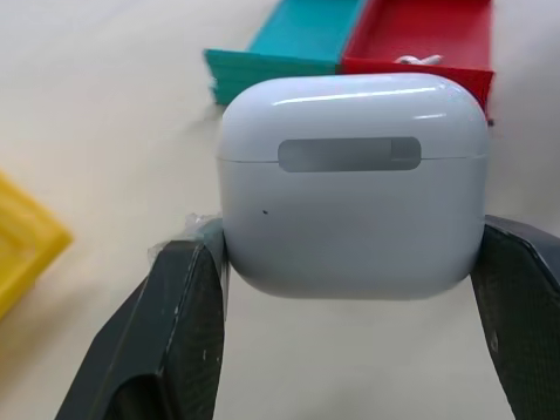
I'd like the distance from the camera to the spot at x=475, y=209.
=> The spot at x=475, y=209 sits 8.3 centimeters from the camera.
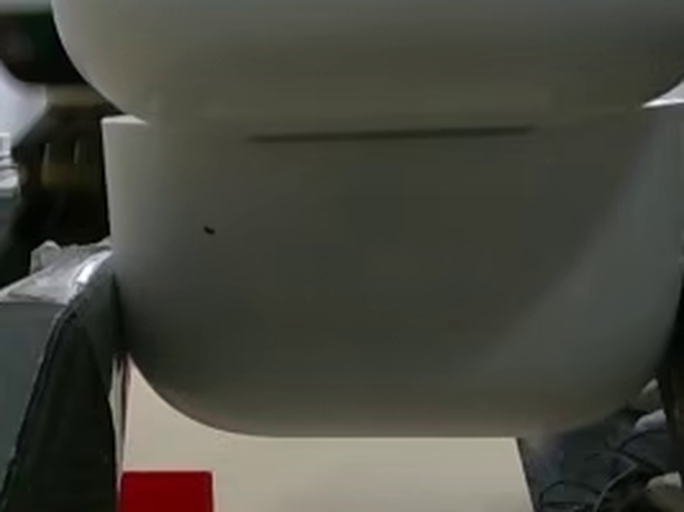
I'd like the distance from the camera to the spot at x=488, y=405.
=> The spot at x=488, y=405 sits 9.1 centimeters from the camera.
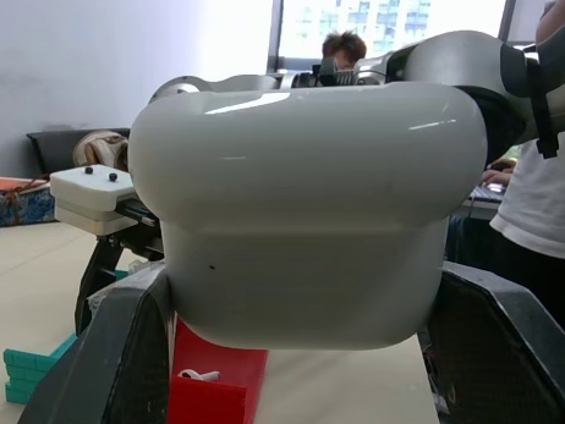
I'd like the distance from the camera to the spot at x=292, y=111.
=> The spot at x=292, y=111 sits 7.4 centimeters from the camera.
